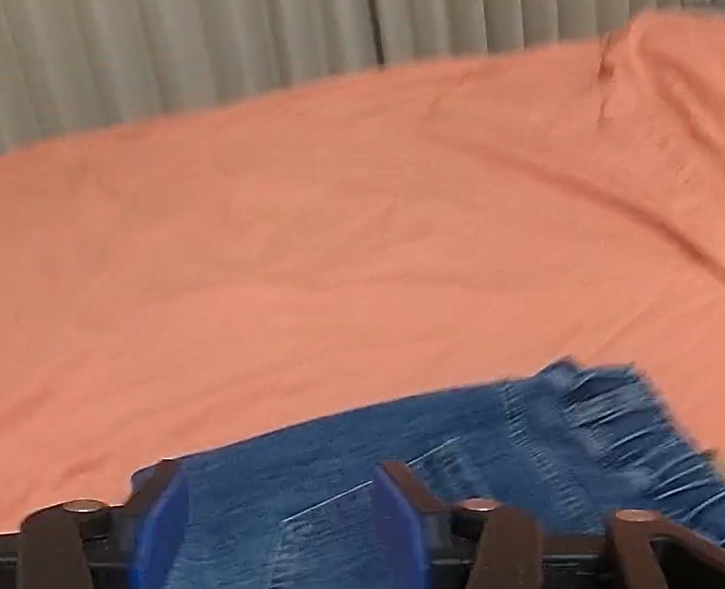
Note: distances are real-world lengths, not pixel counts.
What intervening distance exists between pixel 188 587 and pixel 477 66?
0.932 m

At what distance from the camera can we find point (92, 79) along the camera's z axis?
1549 mm

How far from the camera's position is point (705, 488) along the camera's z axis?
0.343 metres

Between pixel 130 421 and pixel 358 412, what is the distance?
6.56 inches

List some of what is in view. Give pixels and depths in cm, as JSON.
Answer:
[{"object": "orange bedsheet", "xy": [297, 261], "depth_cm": 64.7}, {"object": "blue denim pants", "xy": [333, 564], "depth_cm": 34.0}]

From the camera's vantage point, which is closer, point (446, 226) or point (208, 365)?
point (208, 365)

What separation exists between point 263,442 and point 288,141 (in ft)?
1.859

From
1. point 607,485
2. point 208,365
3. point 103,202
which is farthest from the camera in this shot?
point 103,202

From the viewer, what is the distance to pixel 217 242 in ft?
2.267

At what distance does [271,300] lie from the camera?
0.590m

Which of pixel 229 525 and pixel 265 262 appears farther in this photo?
pixel 265 262

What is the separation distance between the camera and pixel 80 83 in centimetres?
154.5

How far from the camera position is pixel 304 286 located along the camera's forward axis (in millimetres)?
608

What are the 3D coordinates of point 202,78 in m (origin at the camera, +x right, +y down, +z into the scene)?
(-0.375, -0.519, 1.624)

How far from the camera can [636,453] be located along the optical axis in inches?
14.46

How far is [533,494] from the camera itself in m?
0.357

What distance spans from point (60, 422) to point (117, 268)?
227 mm

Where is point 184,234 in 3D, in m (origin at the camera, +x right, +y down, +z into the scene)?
(-0.181, -0.062, 0.715)
